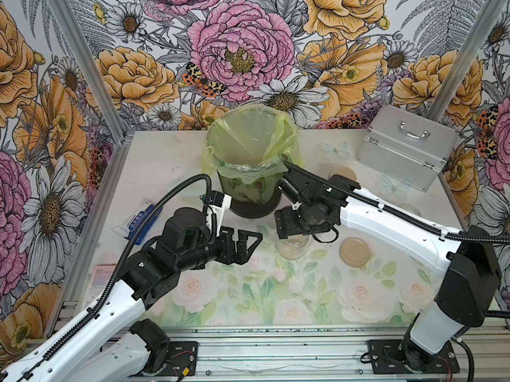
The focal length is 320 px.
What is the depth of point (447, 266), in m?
0.44
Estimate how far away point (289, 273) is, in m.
0.89
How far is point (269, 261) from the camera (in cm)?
91.3
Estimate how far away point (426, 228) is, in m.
0.48
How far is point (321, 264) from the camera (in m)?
0.91
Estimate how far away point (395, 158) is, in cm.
102.0
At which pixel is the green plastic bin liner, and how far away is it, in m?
(252, 144), 0.941 m
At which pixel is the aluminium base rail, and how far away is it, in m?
(312, 365), 0.747 m
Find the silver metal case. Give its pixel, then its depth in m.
(412, 148), 0.984 m
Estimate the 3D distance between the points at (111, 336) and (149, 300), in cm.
7.1
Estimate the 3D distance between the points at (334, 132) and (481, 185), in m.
0.52
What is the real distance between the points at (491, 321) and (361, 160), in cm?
57.6
